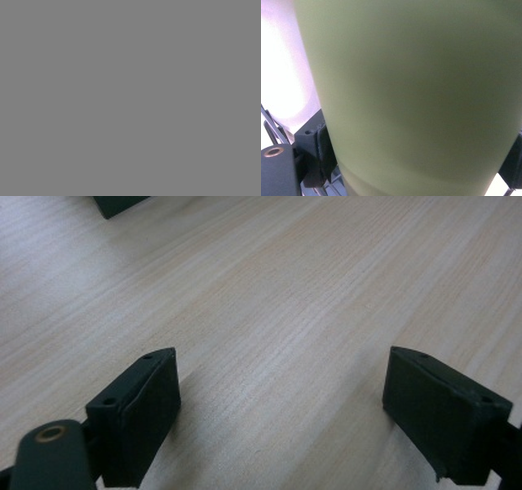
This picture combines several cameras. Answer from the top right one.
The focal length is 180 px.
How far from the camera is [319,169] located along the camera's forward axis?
0.070 meters

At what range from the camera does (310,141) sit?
0.066 m

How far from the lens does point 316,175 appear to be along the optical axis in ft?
0.233

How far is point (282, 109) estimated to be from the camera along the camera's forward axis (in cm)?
12.0

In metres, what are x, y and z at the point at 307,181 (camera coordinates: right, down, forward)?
(-0.034, 0.034, 0.072)

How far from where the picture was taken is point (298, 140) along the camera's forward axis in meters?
0.066

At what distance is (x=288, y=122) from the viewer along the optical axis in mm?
109

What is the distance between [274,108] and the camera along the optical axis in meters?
0.121

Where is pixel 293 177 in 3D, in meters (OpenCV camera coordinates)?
(-0.029, 0.023, 0.052)

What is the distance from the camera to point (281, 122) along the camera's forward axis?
4.46 inches

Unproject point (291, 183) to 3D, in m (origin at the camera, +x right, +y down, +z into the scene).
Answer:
(-0.028, 0.024, 0.050)

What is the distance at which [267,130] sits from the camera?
7.44 inches
